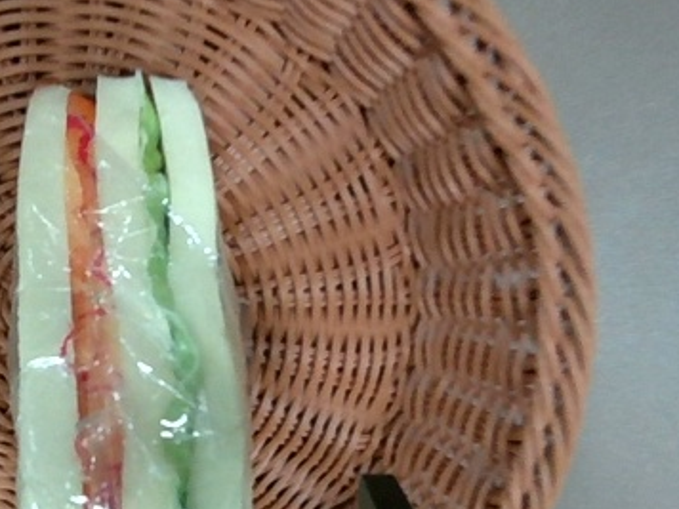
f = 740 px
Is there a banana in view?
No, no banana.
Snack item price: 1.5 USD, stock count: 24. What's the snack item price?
The snack item price is 1.5 USD.
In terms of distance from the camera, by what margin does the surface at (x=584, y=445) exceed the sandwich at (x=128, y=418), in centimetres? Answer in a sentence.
Relative to the sandwich at (x=128, y=418), the surface at (x=584, y=445) is further back by 12.6 cm.
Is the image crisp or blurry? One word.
Blurry
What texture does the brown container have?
It has a woven, wicker-style texture.
